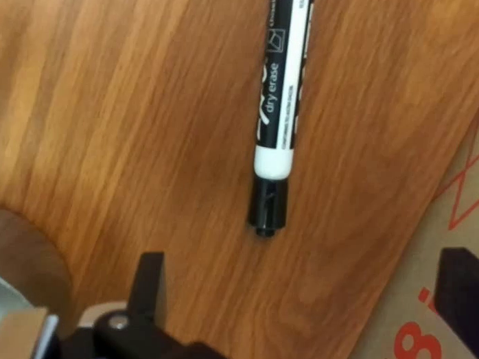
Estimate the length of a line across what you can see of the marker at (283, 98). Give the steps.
Actual size ≈ 1.7 cm
Opposite edges: (261, 96), (299, 101)
Size in pixels = √((299 − 261)² + (101 − 96)²) = 38 px
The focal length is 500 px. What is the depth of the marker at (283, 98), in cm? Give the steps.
Distance from the camera = focal length × actual size ÷ size in pixels = 500 × 1.7 ÷ 38 = 22.4 cm
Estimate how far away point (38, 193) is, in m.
0.224
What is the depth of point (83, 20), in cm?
20.5
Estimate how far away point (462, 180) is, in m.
0.245
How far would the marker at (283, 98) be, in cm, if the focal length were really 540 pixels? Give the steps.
Distance from the camera = focal length × actual size ÷ size in pixels = 540 × 1.7 ÷ 38 = 24.2 cm
